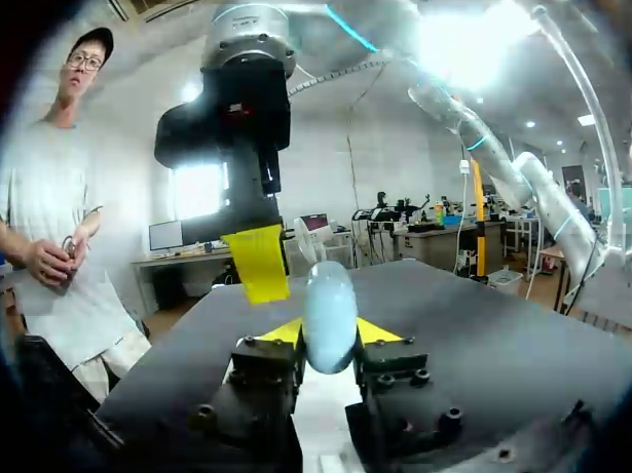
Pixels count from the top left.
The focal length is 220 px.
Seen from the camera, pixel <355, 93> lies at a depth of 258 centimetres.
The z-distance from the camera to pixel <284, 370> is 6 centimetres.
Pixel <284, 370> and pixel <423, 180> are 327 centimetres apart.
Along the camera's viewing axis, pixel <177, 281> is 246 centimetres out.
Relative to the camera, pixel <418, 244> sits at a depth of 147 centimetres.
Measured from the camera, pixel <423, 180> is 279 centimetres away.
In this image, the depth of pixel <360, 158> is roughly 276 centimetres.
